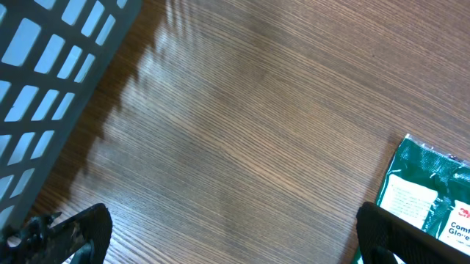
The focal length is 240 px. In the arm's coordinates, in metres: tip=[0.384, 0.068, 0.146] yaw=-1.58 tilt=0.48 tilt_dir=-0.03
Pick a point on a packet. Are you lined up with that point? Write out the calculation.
Packet: pixel (423, 195)
Going straight down, the gripper lands at: (232, 167)
Error right in the image ≈ 0.201 m
Error up in the image ≈ -0.026 m
Image right, in the arm's axes = (cos(yaw), sin(yaw)) = (cos(-1.58), sin(-1.58)) = (-0.009, -1.000)
Image up, in the arm's axes = (-sin(yaw), cos(yaw)) = (1.000, -0.009)
Move = error right × image right + error up × image up = 0.201 × (-0.009, -1.000) + (-0.026) × (1.000, -0.009) = (-0.028, -0.201) m
Target = tip + move = (0.384, 0.068) + (-0.028, -0.201) = (0.356, -0.133) m
Distance to move = √((-0.028)² + (-0.201)²) = 0.203 m
Lined up (within 0.02 m)? 0.203 ≥ 0.02, so no
